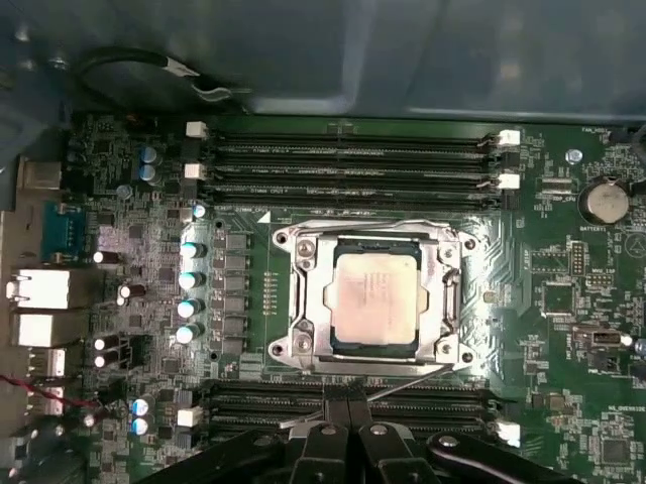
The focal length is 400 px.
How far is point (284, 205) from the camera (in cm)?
20.1
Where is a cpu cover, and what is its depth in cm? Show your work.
Pixel: (441, 291)
Edges: (289, 296), (460, 299)
Size in the image = √((460 - 289)² + (299 - 296)²) = 171 px
Actual size ≈ 8.3 cm
Distance = focal length × actual size / size in the image = 400 × 8.3 / 171 = 19.4 cm
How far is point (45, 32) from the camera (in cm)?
13.5
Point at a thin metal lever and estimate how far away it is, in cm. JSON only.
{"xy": [389, 391], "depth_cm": 19.5}
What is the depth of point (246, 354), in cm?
20.0
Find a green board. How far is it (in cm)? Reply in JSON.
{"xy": [565, 303], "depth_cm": 19.9}
